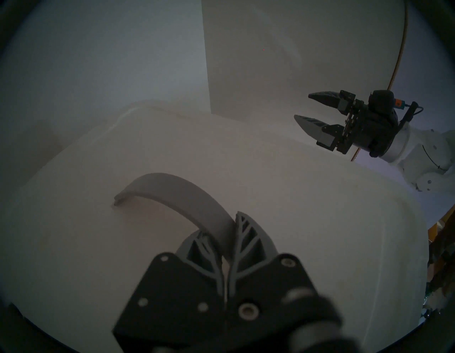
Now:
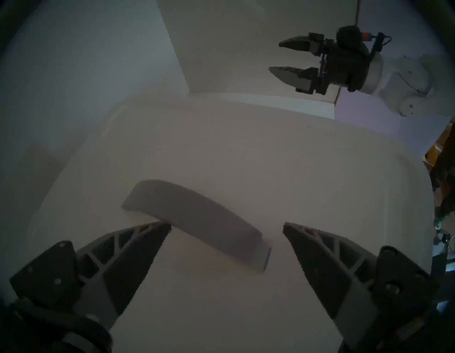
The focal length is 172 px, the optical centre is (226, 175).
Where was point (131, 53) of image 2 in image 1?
[167, 66]
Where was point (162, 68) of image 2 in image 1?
[192, 90]
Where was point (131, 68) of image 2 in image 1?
[162, 81]
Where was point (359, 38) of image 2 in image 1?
[392, 104]
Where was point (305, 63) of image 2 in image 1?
[331, 119]
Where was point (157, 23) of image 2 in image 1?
[199, 46]
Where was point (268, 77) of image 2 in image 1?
[290, 124]
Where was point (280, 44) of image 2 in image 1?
[309, 95]
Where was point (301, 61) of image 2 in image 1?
[328, 116]
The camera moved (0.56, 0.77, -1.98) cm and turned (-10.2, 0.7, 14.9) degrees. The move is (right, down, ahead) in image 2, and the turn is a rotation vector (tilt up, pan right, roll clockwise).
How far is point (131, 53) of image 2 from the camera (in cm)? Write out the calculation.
Match in image 1: (167, 66)
Lens distortion: too large to triangulate
Depth: about 38.5 cm
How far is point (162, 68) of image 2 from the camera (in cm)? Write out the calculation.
Match in image 1: (192, 90)
Lens distortion: too large to triangulate
Depth: about 50.0 cm
